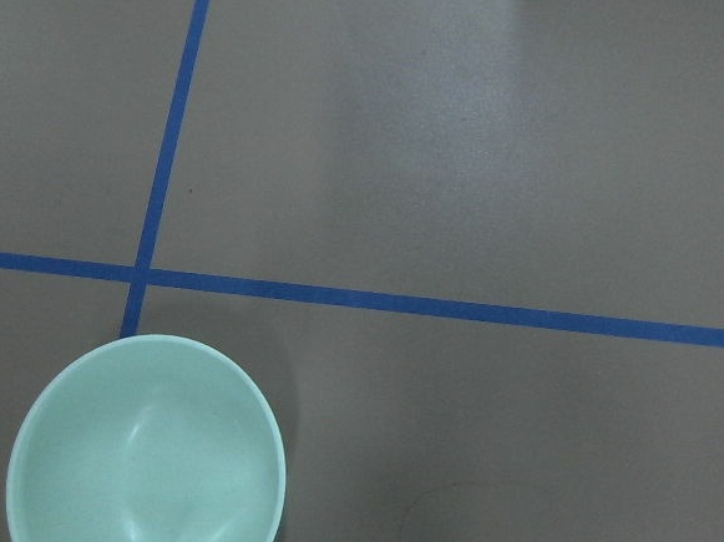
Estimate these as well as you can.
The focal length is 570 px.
Need depth of point (603, 66) from the camera. 36.1 centimetres.
Find the distance between point (31, 21) and the camera. 40.0 centimetres.
How far is point (170, 237) from where the picture was taken? 35.7 centimetres.
